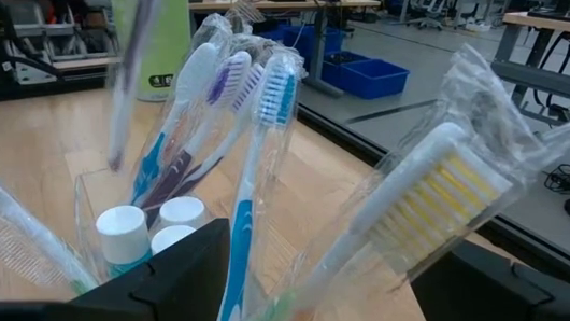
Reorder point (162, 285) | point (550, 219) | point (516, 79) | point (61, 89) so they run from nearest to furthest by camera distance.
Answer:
point (162, 285) < point (61, 89) < point (550, 219) < point (516, 79)

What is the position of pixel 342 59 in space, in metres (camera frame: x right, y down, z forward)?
(0.531, -0.927, 3.261)

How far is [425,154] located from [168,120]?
0.154 m

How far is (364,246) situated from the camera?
0.080 metres

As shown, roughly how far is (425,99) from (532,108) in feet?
2.625

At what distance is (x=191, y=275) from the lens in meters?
0.073

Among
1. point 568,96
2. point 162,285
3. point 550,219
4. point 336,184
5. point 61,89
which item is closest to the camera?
point 162,285

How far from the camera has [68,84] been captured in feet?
1.819

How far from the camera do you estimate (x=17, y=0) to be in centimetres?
166.3

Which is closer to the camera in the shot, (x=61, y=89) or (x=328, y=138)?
(x=328, y=138)

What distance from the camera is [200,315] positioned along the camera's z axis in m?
0.079

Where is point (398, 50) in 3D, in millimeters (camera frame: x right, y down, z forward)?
(1447, -1404, 4504)

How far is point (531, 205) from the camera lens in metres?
1.877

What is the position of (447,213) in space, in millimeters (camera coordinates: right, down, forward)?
(32, 11, 69)

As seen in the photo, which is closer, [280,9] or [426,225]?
[426,225]

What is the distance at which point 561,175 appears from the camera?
6.738ft

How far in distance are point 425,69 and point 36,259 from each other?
4196 millimetres

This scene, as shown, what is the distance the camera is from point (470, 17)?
5339mm

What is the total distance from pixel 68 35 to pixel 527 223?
257.5cm

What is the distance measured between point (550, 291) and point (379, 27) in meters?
6.027

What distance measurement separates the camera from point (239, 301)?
0.518ft

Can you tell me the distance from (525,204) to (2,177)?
2223mm

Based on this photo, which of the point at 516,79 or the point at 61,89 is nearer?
the point at 61,89
